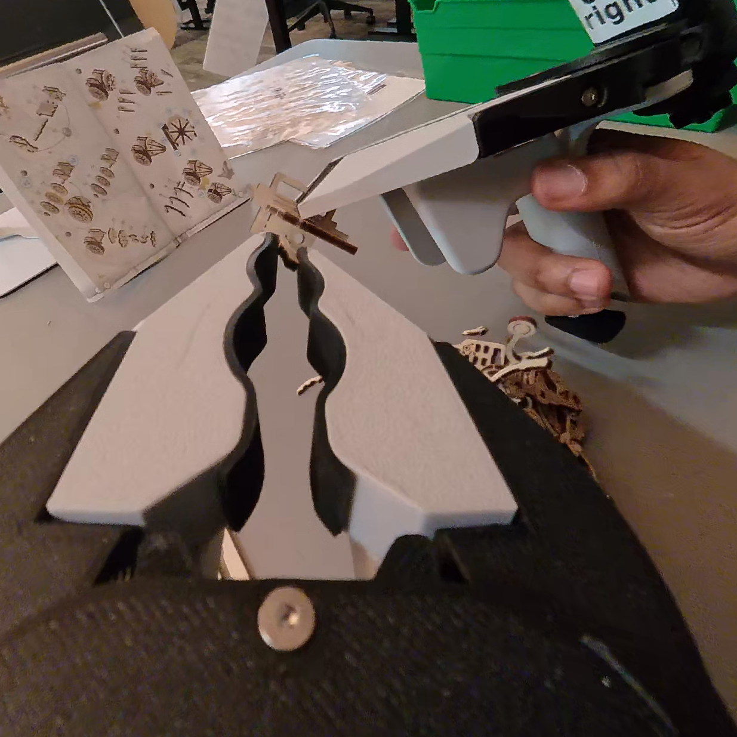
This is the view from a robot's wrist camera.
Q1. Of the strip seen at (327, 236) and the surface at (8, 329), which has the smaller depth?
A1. The strip seen at (327, 236).

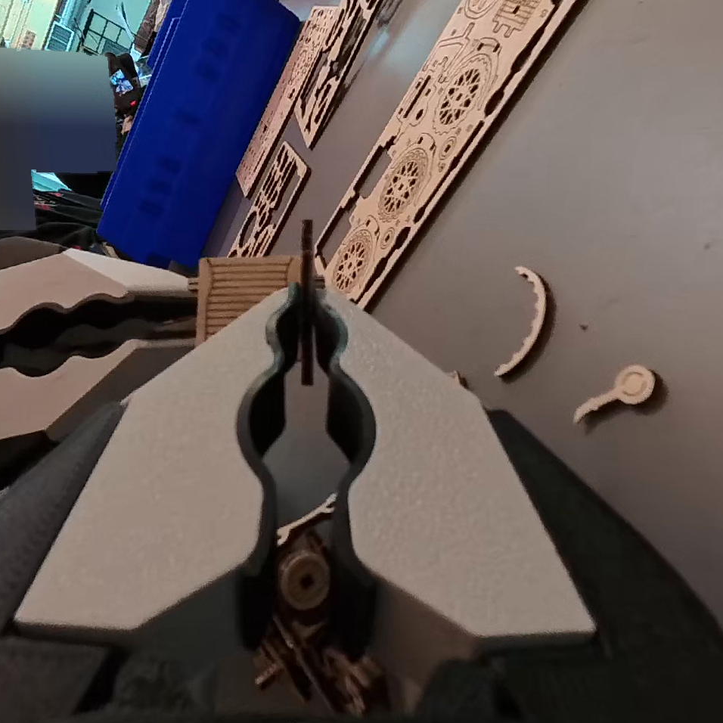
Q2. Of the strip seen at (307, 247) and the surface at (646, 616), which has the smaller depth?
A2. The surface at (646, 616).

